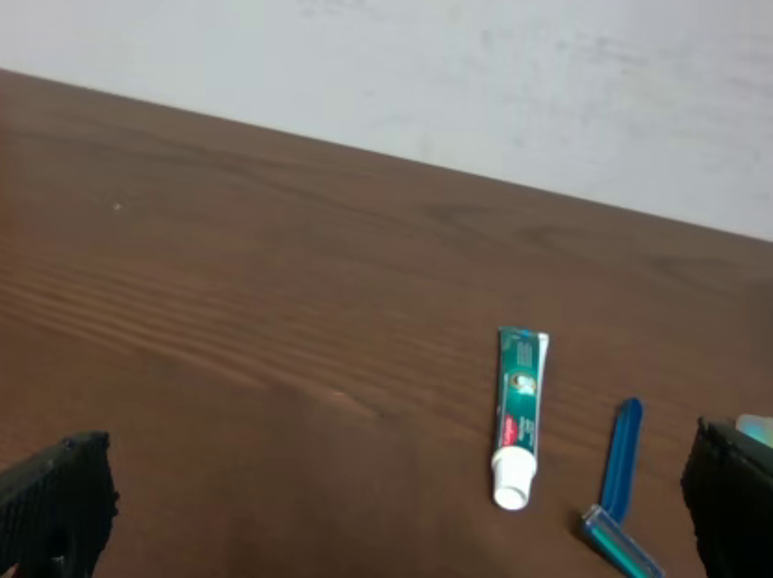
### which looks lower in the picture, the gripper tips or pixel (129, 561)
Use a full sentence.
Pixel (129, 561) is lower in the picture.

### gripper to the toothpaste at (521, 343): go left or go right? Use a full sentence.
Measured against the claw, the toothpaste at (521, 343) lies right.

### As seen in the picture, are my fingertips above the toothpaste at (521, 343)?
No.

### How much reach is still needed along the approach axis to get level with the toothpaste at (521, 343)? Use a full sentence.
The fingertips would draw level with the toothpaste at (521, 343) after a forward move of 23.7 cm.

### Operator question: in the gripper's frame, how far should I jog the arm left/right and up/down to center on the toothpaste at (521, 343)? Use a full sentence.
Aligning the claw with the toothpaste at (521, 343) in the gripper frame takes 8.2 cm right and 14.5 cm down.

